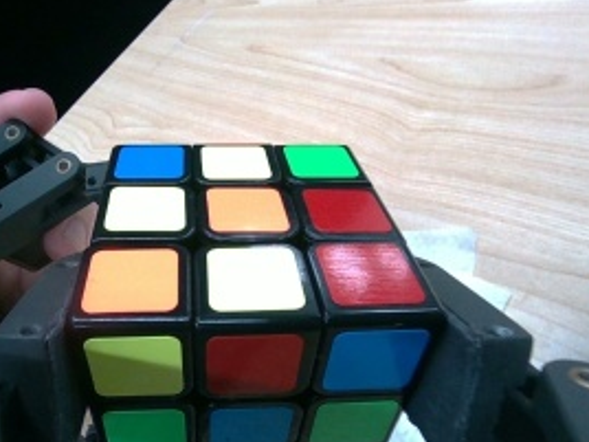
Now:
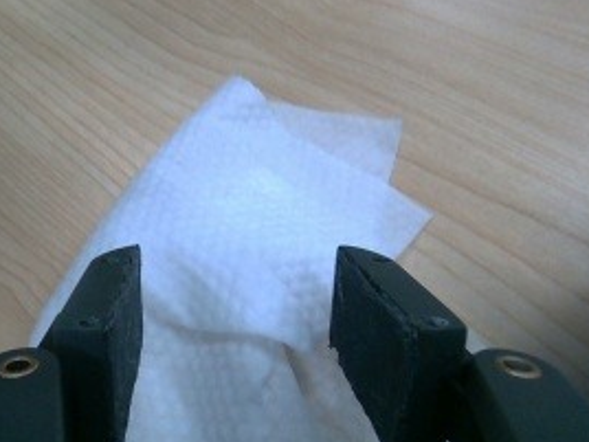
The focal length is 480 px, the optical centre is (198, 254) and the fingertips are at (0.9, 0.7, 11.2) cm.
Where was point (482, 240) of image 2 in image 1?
[555, 304]
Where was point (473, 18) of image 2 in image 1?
[513, 125]
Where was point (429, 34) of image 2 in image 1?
[481, 147]
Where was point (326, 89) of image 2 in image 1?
[412, 211]
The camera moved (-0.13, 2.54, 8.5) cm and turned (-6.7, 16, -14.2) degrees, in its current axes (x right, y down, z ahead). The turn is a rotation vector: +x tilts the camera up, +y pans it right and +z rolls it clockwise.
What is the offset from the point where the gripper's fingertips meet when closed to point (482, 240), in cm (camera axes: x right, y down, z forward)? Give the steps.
Same point in image 1: (555, 304)
Lens distortion: small
With the camera's turn undone = (555, 304) rotated by (6.7, -16, 14.2) degrees = (364, 303)
Disparity in x = 364 - 482 = -118 px
Pixels from centre = 364 - 198 = 166 px
Depth = (focal length × move right - pixels from centre × move ahead) / disparity = (480 × (-0.13) - 166 × 8.5) / (-118) = (-62.4 - 1411) / (-118) = -1473.4 / (-118) = 12.5 cm
Right of the camera = (x - centre x) × depth / focal length = (482 - 198) × 12.5 / 480 = 7.4 cm
Down from the camera = (y - centre y) × depth / focal length = (240 - 254) × 12.5 / 480 = -0.4 cm
Offset = (right, down, depth) - fingertips = (7.4, -0.4, 12.5) - (0.9, 0.7, 11.2) = (6.5, -1.1, 1.3) cm
Between the fingers? no
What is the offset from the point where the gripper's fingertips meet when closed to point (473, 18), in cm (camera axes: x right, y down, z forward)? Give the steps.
Same point in image 1: (513, 125)
Lens distortion: small
With the camera's turn undone = (513, 125) rotated by (6.7, -16, 14.2) degrees = (379, 143)
Disparity in y = 143 - 18 = 125 px
Pixels from centre = 143 - 254 = -111 px
Depth = (focal length × move down - pixels from centre × move ahead) / disparity = (480 × 2.54 - (-111) × 8.5) / 125 = (1219.2 - (-943.5)) / 125 = 2162.7 / 125 = 17.3 cm
Right of the camera = (x - centre x) × depth / focal length = (473 - 198) × 17.3 / 480 = 9.9 cm
Down from the camera = (y - centre y) × depth / focal length = (18 - 254) × 17.3 / 480 = -8.5 cm
Offset = (right, down, depth) - fingertips = (9.9, -8.5, 17.3) - (0.9, 0.7, 11.2) = (9.0, -9.2, 6.1) cm
Between the fingers? no
